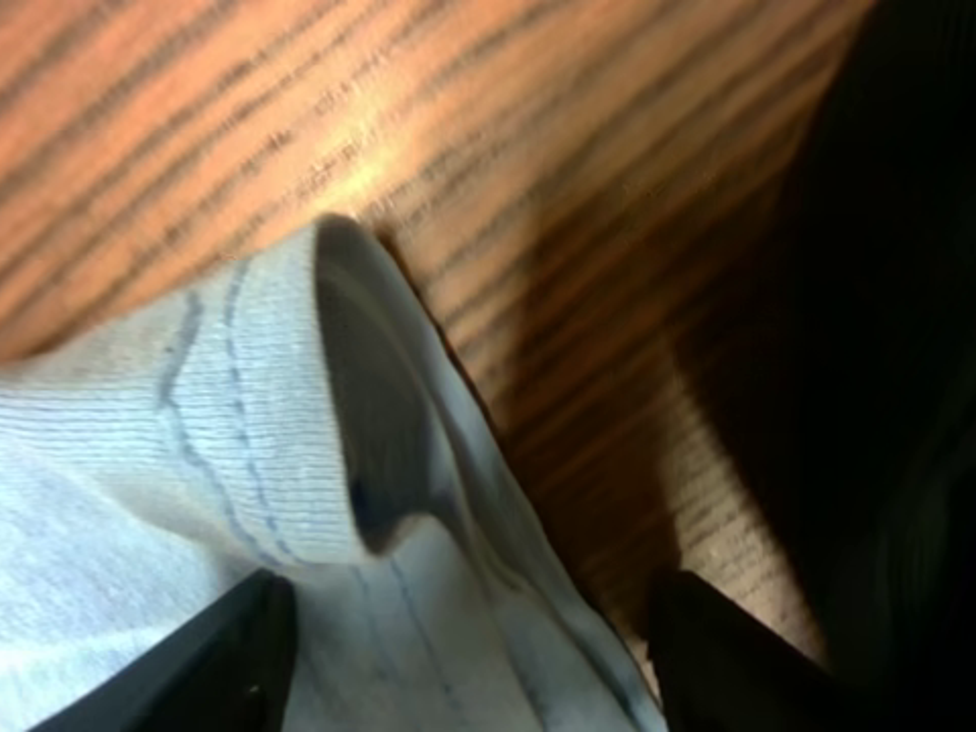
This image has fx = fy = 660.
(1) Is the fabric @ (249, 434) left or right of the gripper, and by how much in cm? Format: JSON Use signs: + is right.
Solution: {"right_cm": -2.3}
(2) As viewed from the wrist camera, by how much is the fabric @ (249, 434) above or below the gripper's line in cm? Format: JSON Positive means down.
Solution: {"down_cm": -3.6}
